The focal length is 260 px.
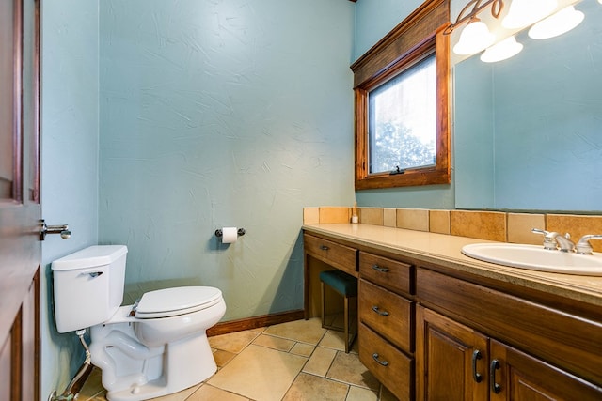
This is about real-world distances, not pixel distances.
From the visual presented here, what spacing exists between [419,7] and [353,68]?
0.71 metres

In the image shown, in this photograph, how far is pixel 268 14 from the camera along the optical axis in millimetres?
2055

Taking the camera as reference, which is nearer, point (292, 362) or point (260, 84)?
point (292, 362)

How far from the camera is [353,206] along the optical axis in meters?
2.36

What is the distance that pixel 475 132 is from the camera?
142cm

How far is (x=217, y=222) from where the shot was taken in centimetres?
192

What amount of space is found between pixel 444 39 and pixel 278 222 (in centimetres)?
161

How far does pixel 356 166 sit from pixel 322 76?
0.82 metres

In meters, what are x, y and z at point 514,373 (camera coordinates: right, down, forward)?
(0.60, 0.49, 0.75)

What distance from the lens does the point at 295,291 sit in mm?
2166

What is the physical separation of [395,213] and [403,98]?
86 centimetres

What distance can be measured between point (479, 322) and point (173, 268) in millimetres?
1739

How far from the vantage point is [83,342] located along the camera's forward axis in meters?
1.28

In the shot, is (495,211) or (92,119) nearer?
(495,211)

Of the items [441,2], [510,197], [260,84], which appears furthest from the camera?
[260,84]

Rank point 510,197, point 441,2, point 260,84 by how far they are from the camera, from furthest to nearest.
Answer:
point 260,84 → point 441,2 → point 510,197

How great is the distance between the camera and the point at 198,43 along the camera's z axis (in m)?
1.87

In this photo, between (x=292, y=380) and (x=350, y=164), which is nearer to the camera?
(x=292, y=380)

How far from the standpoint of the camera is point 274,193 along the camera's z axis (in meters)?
2.09

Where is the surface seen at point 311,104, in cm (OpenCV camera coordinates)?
(9, -80, 221)

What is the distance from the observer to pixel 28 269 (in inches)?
19.2

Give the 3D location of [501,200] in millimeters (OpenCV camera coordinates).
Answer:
(981, 0, 1293)

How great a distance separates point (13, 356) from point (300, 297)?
75.3 inches
